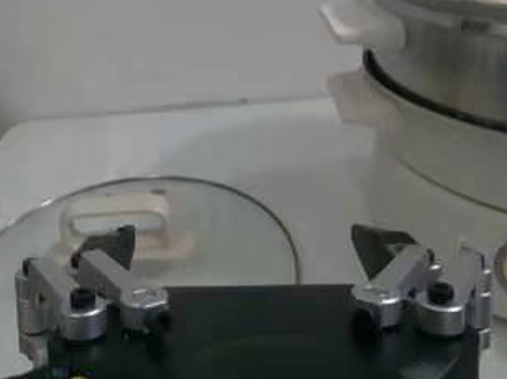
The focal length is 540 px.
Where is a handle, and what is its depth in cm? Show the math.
Position in the image: (363, 25)
Edges: (327, 23), (402, 23)
Apparent size = 402 - 327 = 75 px
Physical size ~ 5.2 cm
Depth = focal length * physical size / apparent size = 540 * 5.2 / 75 = 37.4 cm
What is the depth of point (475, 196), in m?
0.346
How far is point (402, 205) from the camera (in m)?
0.404
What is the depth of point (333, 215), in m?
0.501
